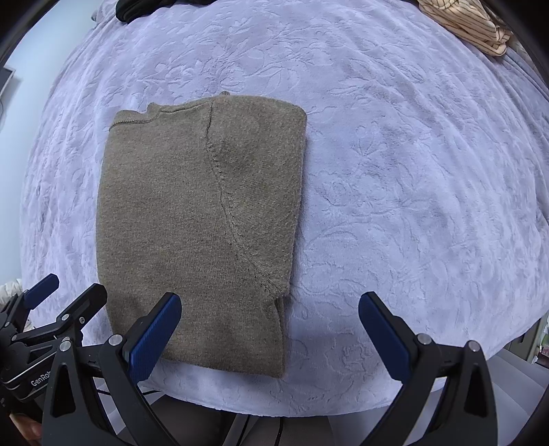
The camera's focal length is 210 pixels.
more remote of the point at (x=245, y=90) and the point at (x=421, y=306): the point at (x=245, y=90)
depth of the point at (x=132, y=272): 0.174 m
the point at (x=406, y=320) depth estimate: 0.167 m
depth at the point at (x=227, y=201): 0.172 m
depth at the point at (x=405, y=298): 0.169 m
sensor-to-point at (x=337, y=178) distance: 0.191 m
